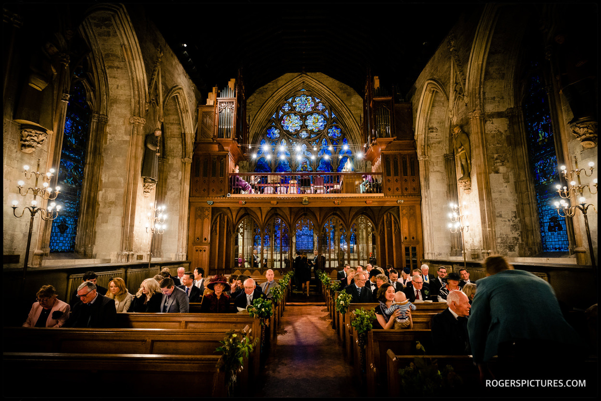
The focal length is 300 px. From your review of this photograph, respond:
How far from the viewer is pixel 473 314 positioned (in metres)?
2.06

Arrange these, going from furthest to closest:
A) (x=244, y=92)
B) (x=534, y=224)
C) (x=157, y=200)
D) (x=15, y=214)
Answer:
(x=244, y=92) → (x=157, y=200) → (x=534, y=224) → (x=15, y=214)

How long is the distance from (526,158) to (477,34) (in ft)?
11.2

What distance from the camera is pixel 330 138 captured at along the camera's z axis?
55.4 ft

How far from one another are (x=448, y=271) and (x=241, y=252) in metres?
7.89

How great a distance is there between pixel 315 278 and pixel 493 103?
835 cm

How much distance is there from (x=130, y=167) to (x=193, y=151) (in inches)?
154

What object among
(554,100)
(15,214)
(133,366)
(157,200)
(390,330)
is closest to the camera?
(133,366)

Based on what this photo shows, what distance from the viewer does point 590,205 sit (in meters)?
4.93

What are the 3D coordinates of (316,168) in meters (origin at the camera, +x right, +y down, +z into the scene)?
(0.86, -1.74, 16.55)

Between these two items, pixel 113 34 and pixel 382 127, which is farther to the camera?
pixel 382 127

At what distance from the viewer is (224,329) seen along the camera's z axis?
378 cm

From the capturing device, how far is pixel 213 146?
12.1m

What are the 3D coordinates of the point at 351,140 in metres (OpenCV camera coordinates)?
(2.76, -3.27, 16.39)

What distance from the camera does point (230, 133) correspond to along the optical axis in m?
11.7

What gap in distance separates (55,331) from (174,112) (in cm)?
988

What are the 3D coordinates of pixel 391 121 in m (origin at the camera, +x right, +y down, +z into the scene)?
(3.52, -3.07, 11.64)

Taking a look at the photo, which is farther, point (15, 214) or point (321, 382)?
point (15, 214)

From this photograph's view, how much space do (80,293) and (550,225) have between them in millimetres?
9307

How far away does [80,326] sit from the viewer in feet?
11.4

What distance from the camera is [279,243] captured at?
12.5 meters

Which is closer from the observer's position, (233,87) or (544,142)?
(544,142)

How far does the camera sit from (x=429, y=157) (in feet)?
37.5
